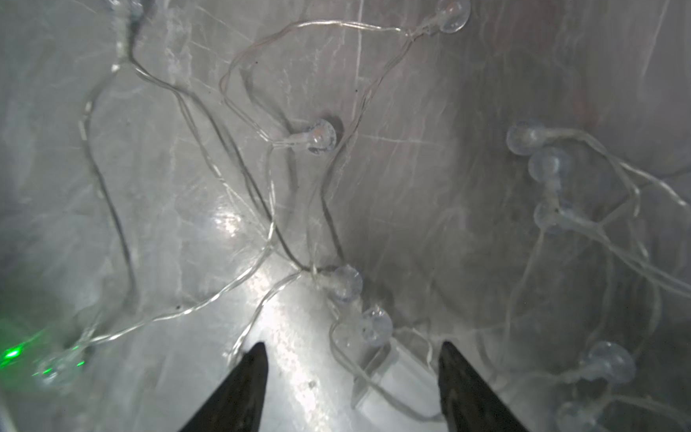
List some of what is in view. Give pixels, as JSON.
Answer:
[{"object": "clear-bulbed string light", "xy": [318, 135]}]

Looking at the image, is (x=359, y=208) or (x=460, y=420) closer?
(x=460, y=420)

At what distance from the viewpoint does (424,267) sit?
5.45 inches

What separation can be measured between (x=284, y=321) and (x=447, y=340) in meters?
0.085

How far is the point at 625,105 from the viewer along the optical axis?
0.134 meters

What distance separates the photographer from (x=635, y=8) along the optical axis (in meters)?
0.132

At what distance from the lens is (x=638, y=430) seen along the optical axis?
14.1 cm

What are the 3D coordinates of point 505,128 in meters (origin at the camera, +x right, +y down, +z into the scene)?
(0.083, -0.042, 0.135)

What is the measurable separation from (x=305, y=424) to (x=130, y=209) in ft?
0.457

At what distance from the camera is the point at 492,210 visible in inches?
5.39

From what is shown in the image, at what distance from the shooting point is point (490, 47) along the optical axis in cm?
13.4

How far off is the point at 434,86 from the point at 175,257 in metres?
0.158

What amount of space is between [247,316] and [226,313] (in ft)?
0.037

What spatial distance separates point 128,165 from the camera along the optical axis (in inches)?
5.41

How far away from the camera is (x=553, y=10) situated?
0.435ft

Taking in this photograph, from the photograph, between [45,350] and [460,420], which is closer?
[460,420]

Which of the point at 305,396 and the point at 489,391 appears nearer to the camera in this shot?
the point at 489,391

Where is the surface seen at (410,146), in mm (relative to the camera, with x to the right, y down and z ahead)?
(34, -34, 136)
